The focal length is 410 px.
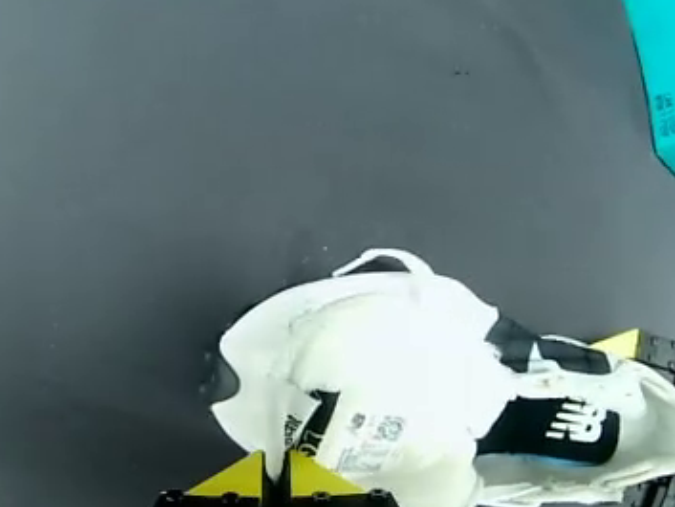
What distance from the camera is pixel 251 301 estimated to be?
0.198 metres

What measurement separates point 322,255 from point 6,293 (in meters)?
0.174

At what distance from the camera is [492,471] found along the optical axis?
179 mm

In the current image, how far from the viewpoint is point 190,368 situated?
18.7 cm

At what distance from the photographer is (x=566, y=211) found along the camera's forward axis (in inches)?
10.37

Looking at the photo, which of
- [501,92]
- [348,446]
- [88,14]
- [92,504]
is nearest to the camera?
[348,446]

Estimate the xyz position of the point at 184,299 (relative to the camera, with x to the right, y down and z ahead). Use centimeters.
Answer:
(-7.5, 2.2, 18.9)

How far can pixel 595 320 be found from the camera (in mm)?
265

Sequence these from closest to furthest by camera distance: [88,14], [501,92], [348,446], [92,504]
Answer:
1. [348,446]
2. [92,504]
3. [88,14]
4. [501,92]

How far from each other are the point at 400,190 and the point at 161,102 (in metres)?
0.141

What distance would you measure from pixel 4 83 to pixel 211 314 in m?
0.197

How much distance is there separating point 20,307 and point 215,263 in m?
0.112

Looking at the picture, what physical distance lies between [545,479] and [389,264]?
149 millimetres

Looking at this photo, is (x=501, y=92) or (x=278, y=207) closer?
(x=278, y=207)

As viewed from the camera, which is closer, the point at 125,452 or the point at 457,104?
the point at 125,452

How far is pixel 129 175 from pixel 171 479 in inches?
6.48

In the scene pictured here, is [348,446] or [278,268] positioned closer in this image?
[348,446]

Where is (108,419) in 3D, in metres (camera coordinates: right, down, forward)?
(-0.118, 0.085, 0.172)

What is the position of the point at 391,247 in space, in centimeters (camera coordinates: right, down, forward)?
(2.9, -0.3, 22.1)

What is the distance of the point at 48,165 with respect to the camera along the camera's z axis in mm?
175

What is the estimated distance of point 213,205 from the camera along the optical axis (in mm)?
197

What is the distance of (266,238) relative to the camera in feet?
0.667

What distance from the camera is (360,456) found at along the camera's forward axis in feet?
0.378
